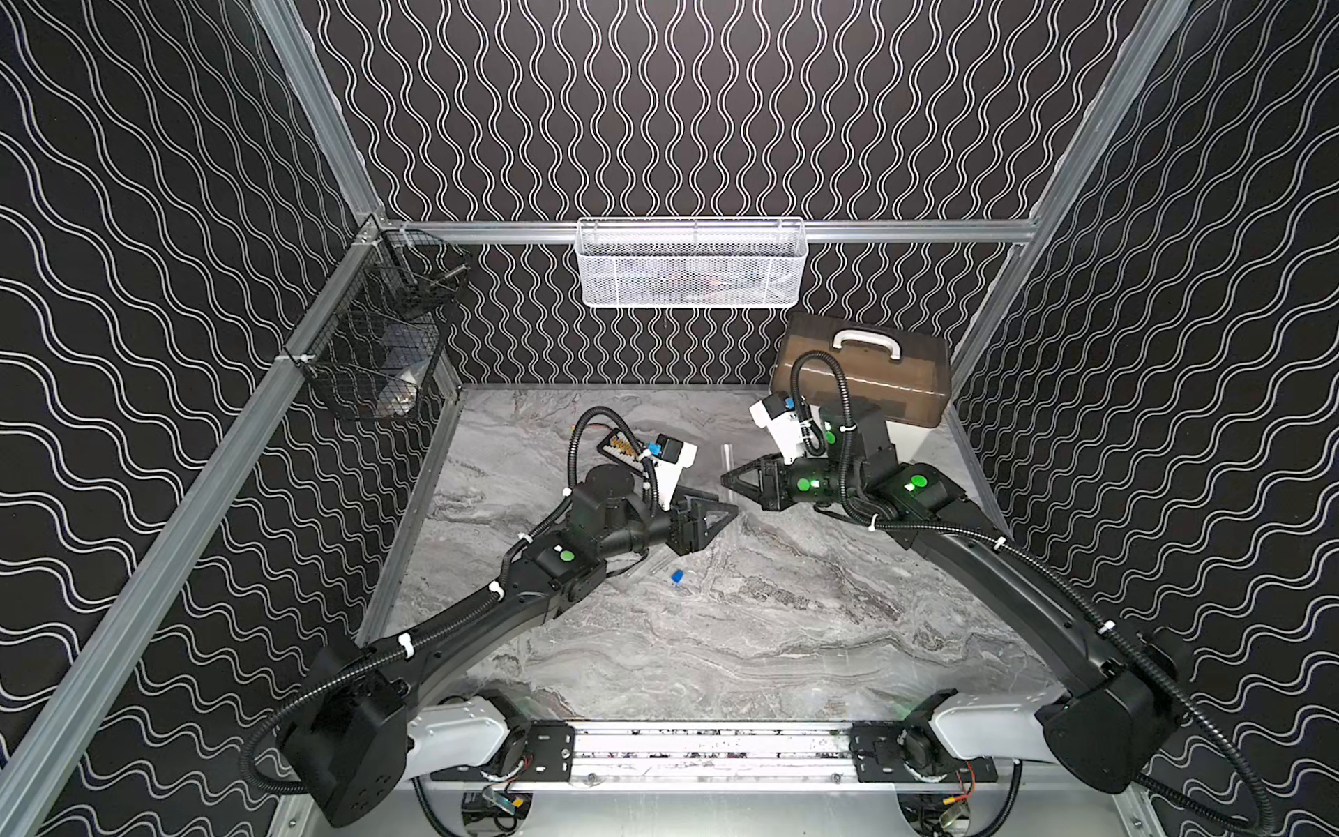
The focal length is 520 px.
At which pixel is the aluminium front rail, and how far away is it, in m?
(603, 756), 0.772 m
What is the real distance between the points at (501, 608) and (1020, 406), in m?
1.005
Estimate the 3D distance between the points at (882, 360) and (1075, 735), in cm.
70.7
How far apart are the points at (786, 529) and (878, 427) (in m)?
0.470
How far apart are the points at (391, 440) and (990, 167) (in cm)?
119.4
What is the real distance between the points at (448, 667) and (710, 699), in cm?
47.5
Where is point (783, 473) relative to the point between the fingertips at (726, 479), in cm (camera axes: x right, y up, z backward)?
6.4, 1.3, 7.9
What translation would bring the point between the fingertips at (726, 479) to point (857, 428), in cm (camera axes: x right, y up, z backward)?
12.2, 6.7, 17.6
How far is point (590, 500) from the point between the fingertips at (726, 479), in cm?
23.1
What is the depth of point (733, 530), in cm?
99.3
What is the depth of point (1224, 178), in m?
0.625
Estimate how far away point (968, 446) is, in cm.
119.6
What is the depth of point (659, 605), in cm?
90.4
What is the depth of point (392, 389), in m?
0.837
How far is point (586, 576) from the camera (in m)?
0.587
